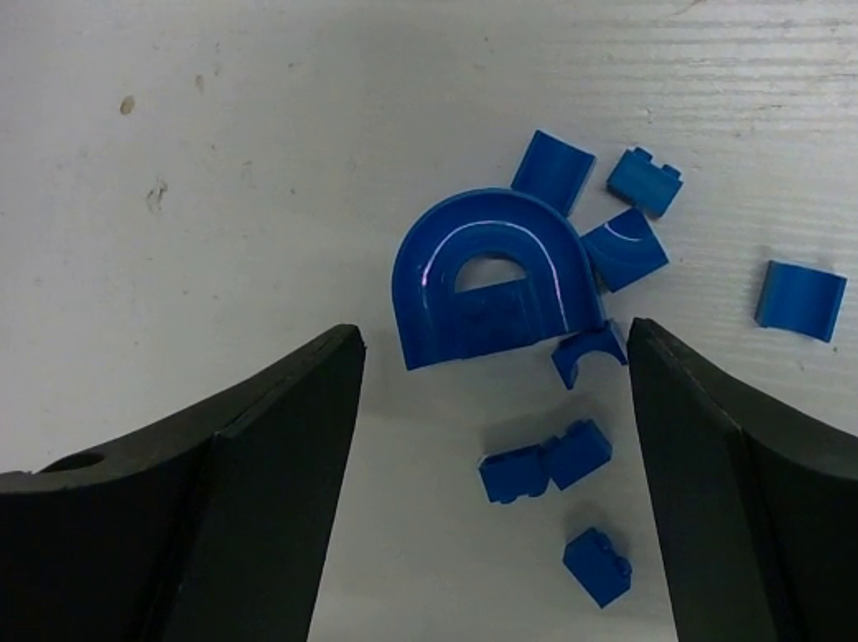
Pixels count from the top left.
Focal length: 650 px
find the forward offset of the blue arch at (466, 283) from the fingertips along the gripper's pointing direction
The forward offset of the blue arch at (466, 283) from the gripper's fingertips along the gripper's pointing direction is 2.2 cm.
